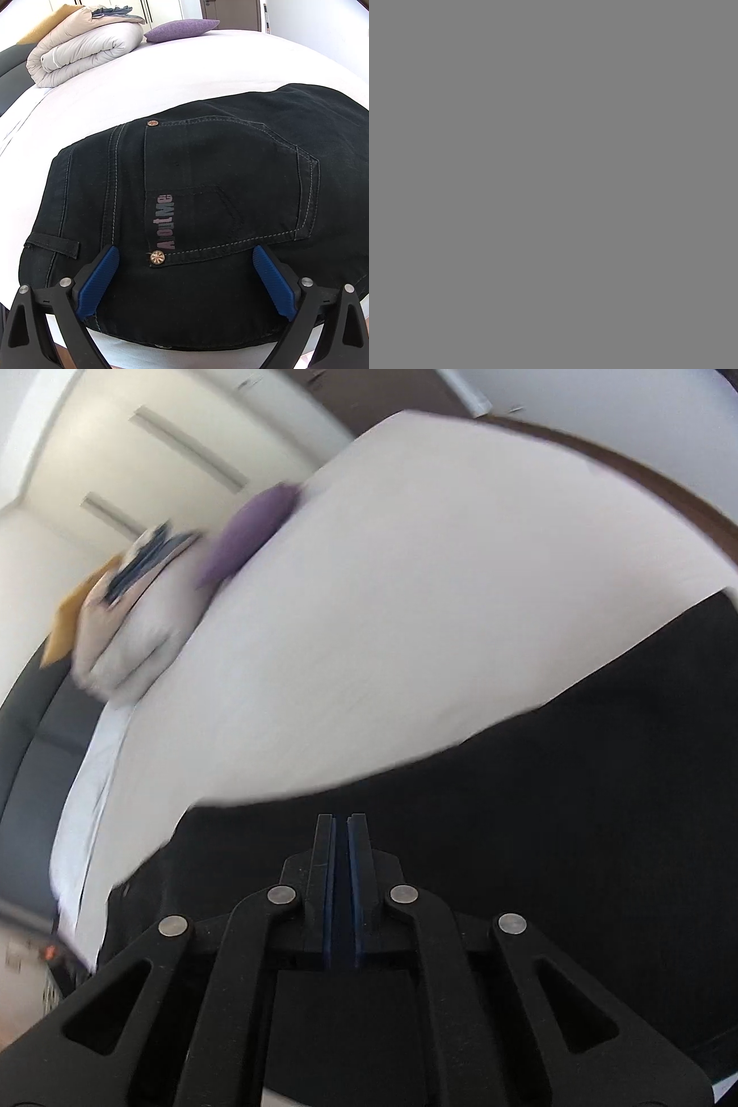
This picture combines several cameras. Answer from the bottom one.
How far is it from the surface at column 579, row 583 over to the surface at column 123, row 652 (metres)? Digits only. 1.333
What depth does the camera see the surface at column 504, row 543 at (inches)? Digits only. 11.0
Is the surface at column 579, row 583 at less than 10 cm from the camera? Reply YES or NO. NO
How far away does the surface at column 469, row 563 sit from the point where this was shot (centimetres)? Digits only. 30.0
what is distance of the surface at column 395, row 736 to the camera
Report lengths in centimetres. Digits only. 27.2
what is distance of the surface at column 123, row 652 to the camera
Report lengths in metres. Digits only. 1.013
